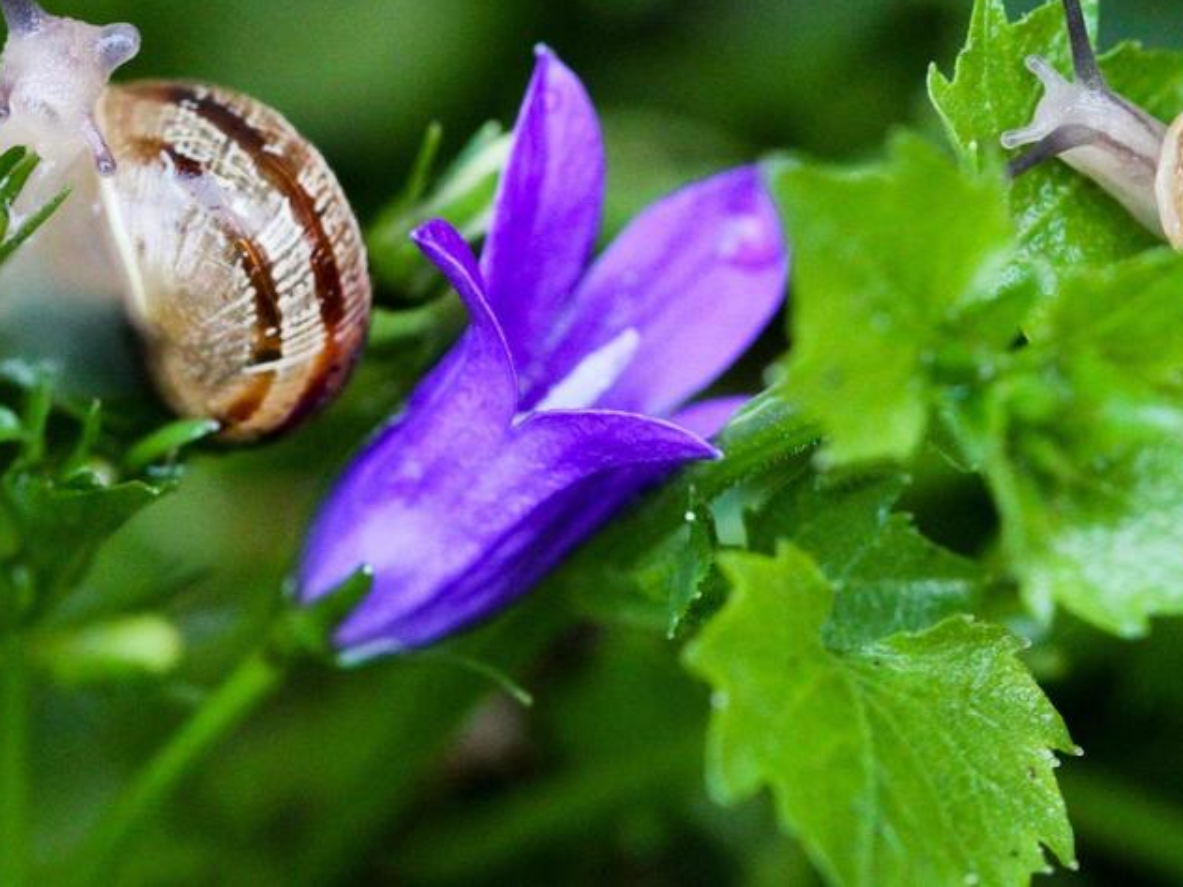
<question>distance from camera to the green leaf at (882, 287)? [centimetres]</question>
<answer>around 11.8 centimetres</answer>
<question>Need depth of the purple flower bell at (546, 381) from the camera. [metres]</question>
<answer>around 0.135 metres</answer>
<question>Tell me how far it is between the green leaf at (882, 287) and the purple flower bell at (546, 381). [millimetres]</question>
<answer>around 21 millimetres</answer>
